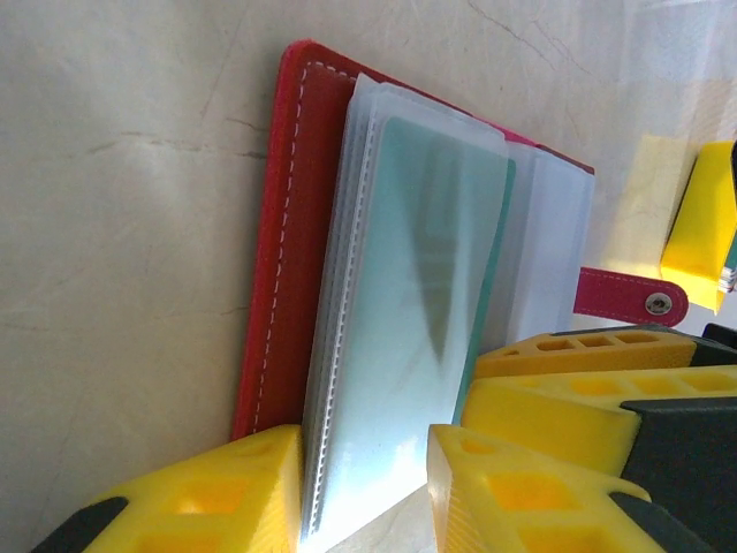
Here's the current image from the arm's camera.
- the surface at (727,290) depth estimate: 0.36 metres.
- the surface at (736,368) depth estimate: 0.11 metres.
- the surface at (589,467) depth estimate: 0.09 metres.
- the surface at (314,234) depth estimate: 0.08 metres.
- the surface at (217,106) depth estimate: 0.07 metres.
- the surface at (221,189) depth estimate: 0.07 metres.
